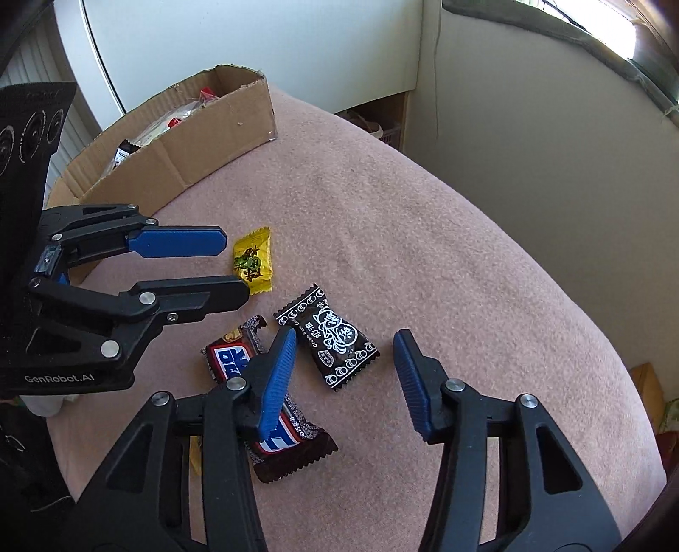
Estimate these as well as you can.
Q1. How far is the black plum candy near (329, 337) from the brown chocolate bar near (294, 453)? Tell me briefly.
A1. Around 2.2 inches, point to point.

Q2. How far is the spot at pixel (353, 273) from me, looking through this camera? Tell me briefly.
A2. I'd say 5.7 inches.

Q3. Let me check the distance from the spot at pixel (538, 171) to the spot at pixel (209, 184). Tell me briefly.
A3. About 22.1 inches.

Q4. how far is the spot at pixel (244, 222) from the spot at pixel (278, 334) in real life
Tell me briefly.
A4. Roughly 3.6 inches.

